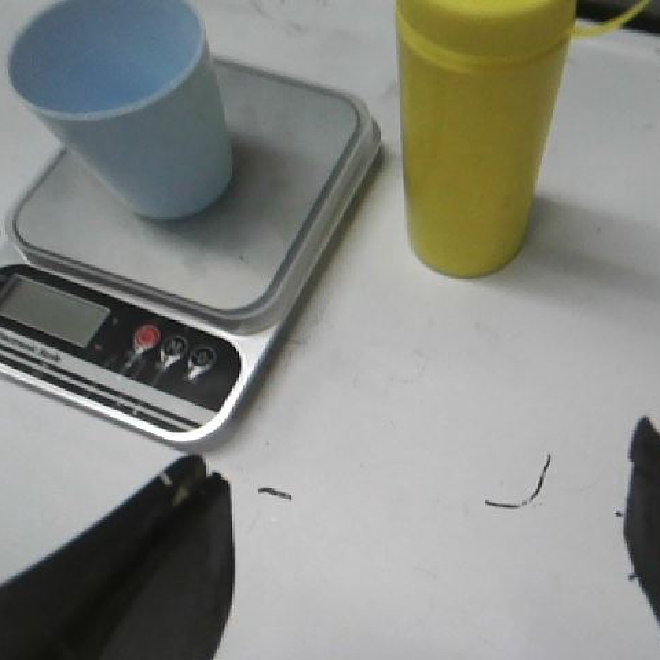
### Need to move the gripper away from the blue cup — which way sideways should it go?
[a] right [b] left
a

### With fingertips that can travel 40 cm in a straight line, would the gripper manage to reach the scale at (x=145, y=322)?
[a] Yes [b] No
a

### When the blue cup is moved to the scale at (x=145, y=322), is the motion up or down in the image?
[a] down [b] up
a

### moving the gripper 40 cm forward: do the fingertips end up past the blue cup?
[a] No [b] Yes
b

